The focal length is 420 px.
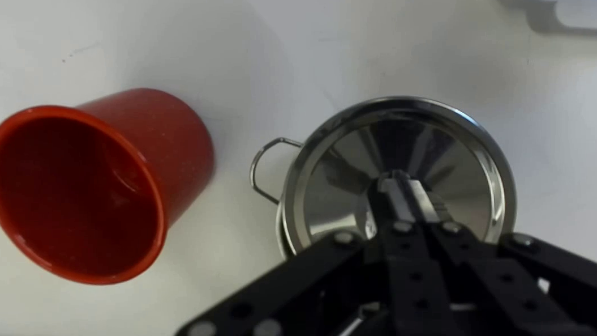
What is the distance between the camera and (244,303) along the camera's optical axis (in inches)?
3.76

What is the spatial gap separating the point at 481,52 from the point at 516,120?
0.142 ft

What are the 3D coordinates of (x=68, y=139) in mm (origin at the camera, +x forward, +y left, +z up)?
(249, 132, 16)

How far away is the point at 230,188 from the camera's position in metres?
0.276

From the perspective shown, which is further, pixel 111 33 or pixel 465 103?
pixel 111 33

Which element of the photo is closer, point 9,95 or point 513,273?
point 513,273

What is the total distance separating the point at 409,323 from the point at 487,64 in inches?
7.06

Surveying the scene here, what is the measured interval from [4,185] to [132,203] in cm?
7.7

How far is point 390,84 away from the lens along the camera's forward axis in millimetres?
231

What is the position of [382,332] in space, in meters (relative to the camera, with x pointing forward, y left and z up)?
(0.088, -0.018, -0.035)

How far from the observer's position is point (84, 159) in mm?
266

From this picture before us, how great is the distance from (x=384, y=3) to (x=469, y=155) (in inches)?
3.81

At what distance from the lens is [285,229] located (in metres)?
0.188

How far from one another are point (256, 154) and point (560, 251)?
18.3cm

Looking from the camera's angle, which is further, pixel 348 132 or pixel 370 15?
pixel 370 15

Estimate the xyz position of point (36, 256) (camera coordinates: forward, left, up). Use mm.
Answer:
(218, 131, -44)

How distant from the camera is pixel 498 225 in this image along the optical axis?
178mm

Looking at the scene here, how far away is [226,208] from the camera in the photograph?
0.927 feet

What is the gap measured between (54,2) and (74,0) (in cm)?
1.3

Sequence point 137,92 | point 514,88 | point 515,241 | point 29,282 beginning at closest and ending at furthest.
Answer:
point 515,241 < point 514,88 < point 137,92 < point 29,282

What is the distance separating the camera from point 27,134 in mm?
207

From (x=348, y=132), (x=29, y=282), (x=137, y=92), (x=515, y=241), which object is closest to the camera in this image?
(x=515, y=241)

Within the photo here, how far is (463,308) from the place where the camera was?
0.316 feet
